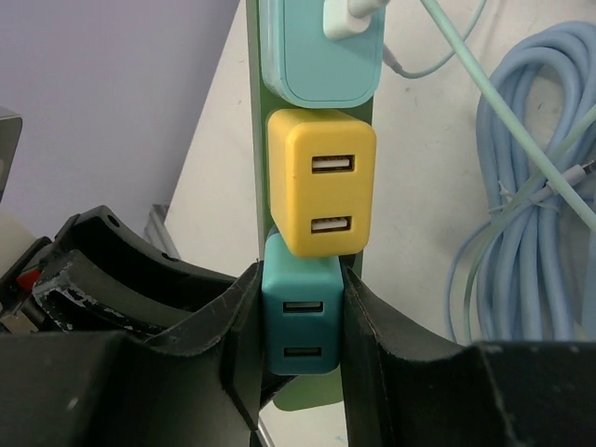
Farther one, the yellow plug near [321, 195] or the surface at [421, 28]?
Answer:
the surface at [421, 28]
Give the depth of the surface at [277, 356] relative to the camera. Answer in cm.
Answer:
11.9 centimetres
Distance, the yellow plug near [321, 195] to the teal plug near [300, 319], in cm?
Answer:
4.0 centimetres
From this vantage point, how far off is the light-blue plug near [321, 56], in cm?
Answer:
9.8 centimetres
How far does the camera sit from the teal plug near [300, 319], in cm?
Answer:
11.5 centimetres
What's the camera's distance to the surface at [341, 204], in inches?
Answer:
4.0 inches
